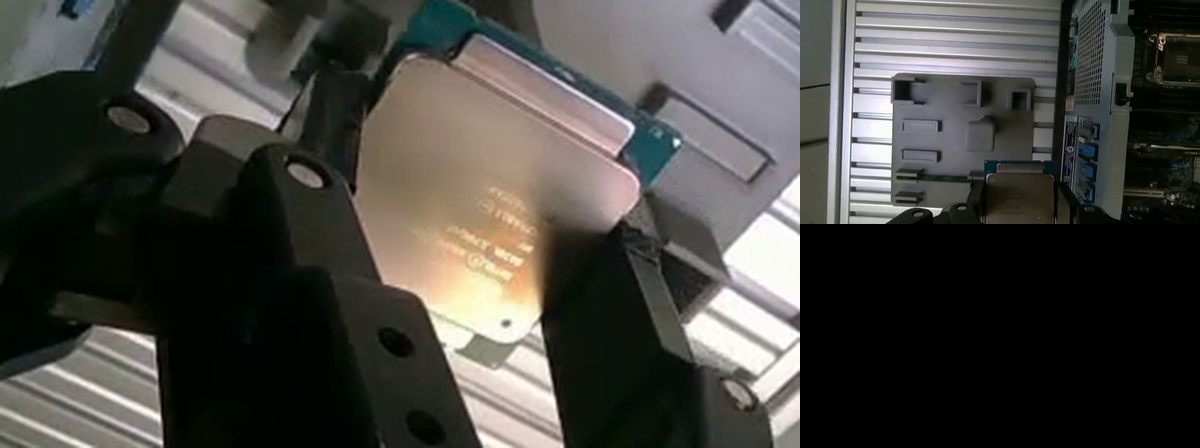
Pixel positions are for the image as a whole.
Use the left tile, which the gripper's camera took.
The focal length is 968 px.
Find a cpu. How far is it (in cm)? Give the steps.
Location: (493, 193)
Opposite edges: (364, 105), (567, 231)
Size in the image = √((567 − 364)² + (231 − 105)²) = 239 px
Actual size ≈ 3.4 cm
Distance = focal length × actual size ÷ size in the image = 968 × 3.4 ÷ 239 = 13.8 cm
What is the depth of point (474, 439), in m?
0.080
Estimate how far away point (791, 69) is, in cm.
37.2
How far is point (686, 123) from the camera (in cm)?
38.2
